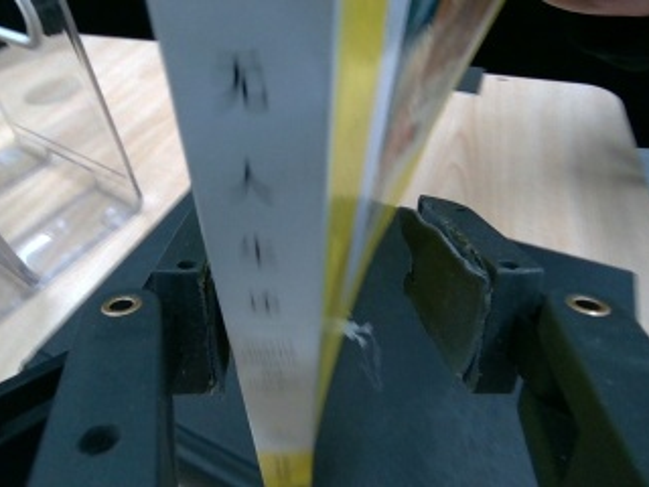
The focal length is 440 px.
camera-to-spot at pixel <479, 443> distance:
14.3 centimetres.
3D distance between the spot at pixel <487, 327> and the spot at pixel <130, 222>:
24.3 centimetres.
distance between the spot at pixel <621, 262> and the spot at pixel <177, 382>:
25.2 centimetres.
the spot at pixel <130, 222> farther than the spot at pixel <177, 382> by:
18.4 centimetres.
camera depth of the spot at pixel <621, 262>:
24.9 centimetres.
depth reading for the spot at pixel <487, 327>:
7.8 centimetres.
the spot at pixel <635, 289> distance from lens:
23.6 centimetres.
